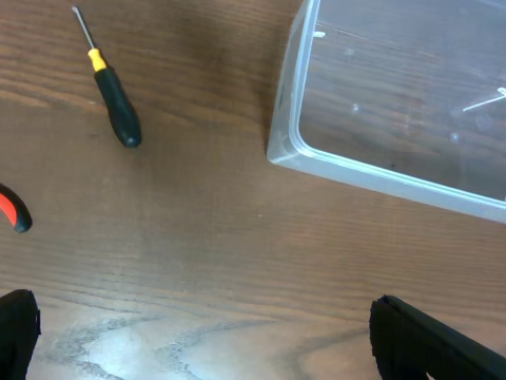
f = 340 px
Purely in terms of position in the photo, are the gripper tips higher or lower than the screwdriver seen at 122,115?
Lower.
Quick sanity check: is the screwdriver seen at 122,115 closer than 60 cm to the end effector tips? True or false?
True.
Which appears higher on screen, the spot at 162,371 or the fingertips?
The fingertips.
